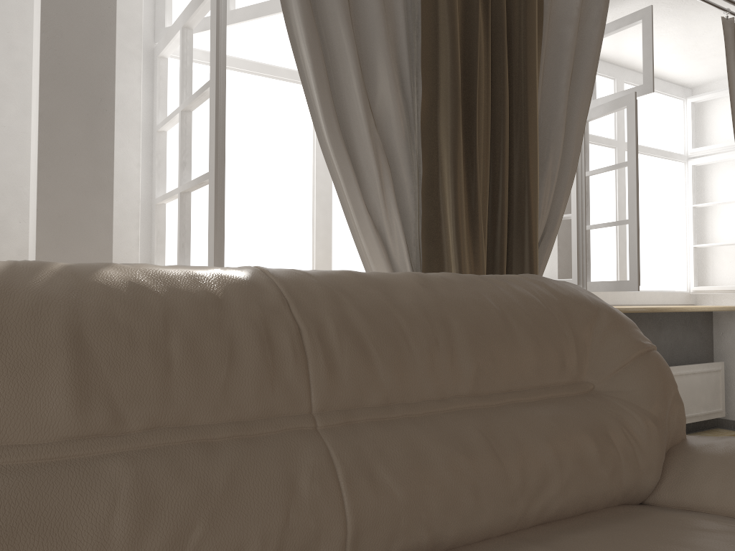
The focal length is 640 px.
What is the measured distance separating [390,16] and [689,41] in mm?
2434

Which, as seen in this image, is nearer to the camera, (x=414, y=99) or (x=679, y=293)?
(x=414, y=99)

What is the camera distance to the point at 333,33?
6.19 ft

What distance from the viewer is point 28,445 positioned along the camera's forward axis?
2.39 feet

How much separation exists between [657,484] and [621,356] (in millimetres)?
254

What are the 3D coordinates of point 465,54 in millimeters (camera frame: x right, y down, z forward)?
(317, -717, 2061)

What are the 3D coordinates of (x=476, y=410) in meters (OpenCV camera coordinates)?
(0.18, 0.23, 1.07)

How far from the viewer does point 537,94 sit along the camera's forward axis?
2.19 metres

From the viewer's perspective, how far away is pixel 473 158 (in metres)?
2.02

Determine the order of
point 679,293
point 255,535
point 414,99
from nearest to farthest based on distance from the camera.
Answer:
point 255,535, point 414,99, point 679,293

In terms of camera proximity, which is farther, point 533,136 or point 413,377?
point 533,136

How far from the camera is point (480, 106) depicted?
6.90 ft

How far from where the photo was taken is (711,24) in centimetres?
338

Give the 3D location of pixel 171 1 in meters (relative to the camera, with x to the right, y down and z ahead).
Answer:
(-0.75, -1.04, 2.42)

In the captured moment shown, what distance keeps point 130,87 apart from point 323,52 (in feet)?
2.58

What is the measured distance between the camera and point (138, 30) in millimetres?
2276

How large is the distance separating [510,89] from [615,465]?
4.73 ft

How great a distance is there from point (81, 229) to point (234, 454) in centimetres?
124

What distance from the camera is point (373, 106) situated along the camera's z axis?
78.0 inches

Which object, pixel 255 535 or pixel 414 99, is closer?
pixel 255 535

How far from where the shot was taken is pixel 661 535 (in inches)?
38.6

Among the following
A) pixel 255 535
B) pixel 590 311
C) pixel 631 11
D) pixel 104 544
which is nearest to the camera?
pixel 104 544

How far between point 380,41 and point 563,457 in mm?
1373
